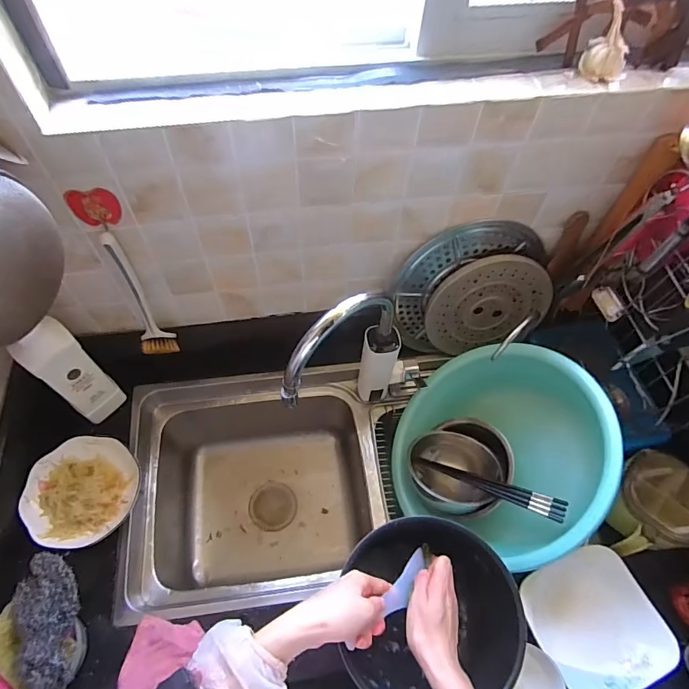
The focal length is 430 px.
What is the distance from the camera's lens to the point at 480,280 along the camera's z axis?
76.3 centimetres

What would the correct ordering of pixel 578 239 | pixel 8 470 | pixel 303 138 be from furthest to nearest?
1. pixel 578 239
2. pixel 8 470
3. pixel 303 138

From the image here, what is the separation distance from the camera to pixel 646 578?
25.95 inches

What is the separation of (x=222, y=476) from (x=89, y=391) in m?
0.360

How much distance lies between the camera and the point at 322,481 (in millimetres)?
958

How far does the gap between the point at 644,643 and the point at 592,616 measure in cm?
7.1

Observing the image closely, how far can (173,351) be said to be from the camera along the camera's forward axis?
0.768m

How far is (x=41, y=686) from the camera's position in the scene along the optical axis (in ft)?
1.530

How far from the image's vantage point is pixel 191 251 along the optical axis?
26.04 inches

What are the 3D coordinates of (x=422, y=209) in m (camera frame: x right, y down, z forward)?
(0.113, -0.193, 0.667)

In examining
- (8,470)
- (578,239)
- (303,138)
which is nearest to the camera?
(303,138)

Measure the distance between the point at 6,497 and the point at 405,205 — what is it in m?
0.766

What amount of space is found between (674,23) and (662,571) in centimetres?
75.3

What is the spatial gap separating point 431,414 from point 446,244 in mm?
333

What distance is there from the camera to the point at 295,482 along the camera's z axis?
3.146 feet

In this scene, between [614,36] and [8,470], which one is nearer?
[614,36]

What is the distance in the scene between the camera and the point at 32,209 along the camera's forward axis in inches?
17.29

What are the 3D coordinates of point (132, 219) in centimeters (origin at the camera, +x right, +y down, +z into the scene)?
(-29.3, -16.6, 60.0)

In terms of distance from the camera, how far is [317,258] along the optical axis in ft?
2.366

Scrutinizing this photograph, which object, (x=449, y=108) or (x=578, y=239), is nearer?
(x=449, y=108)

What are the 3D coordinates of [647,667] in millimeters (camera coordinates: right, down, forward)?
(438, 471, 577)

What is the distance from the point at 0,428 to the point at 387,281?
688mm

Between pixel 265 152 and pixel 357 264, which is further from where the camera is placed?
pixel 357 264
